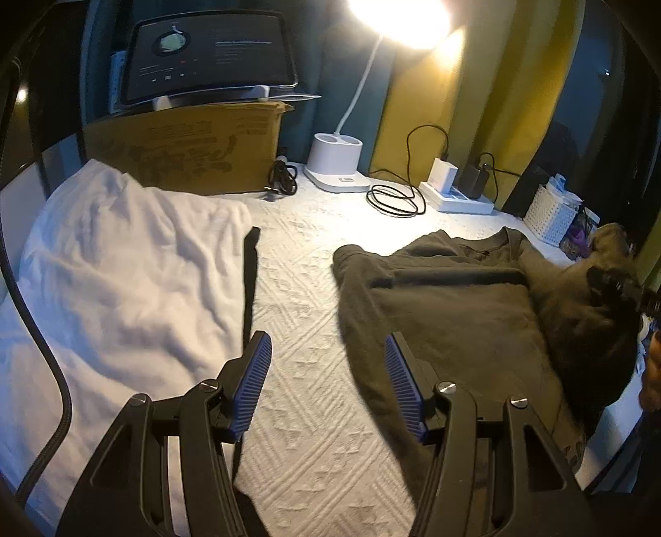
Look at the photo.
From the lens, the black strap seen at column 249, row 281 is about 22 centimeters away.
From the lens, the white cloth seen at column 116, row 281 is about 14 centimeters away.
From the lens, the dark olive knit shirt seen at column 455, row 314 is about 22 centimeters away.
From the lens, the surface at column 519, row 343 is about 22 centimeters away.
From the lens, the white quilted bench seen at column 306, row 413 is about 16 centimeters away.
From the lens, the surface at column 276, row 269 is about 25 centimeters away.
